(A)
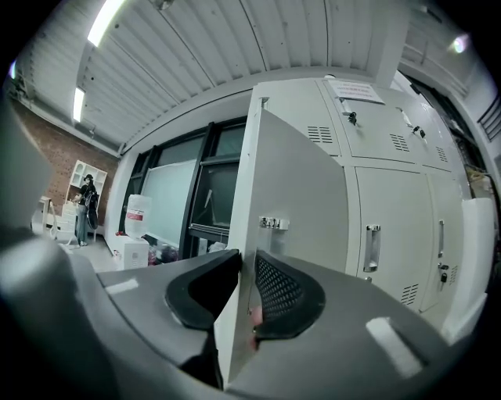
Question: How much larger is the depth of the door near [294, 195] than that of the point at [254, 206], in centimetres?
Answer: 2.1 cm behind.

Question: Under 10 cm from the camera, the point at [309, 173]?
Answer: no

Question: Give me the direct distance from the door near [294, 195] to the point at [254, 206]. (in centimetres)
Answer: Best guess: 5.3 cm.

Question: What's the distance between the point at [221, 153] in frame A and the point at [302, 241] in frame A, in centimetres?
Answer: I'd say 163.9 cm.

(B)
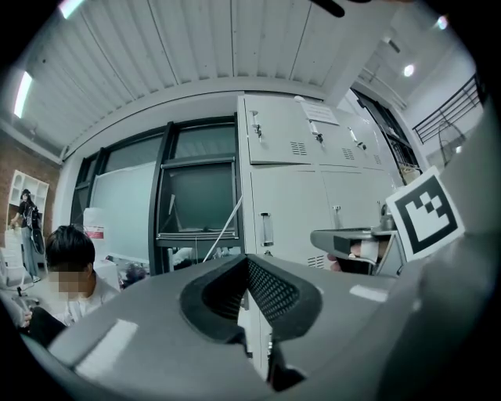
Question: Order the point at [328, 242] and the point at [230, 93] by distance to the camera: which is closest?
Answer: The point at [328, 242], by the look of it.

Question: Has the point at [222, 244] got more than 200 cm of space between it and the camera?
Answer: no

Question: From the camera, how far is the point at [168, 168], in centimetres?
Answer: That's 115.7 cm.

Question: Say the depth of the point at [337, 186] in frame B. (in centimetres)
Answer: About 42.2 cm.

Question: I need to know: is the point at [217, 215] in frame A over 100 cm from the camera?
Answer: yes

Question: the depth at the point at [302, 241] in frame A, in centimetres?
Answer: The camera is 13.2 cm from the point at [302, 241] in frame A.

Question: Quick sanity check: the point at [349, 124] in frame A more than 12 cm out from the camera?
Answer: yes

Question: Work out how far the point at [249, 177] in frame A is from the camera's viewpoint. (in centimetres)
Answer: I'd say 11.9 cm.

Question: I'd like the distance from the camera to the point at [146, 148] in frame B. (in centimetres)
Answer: It's 132.5 cm away.

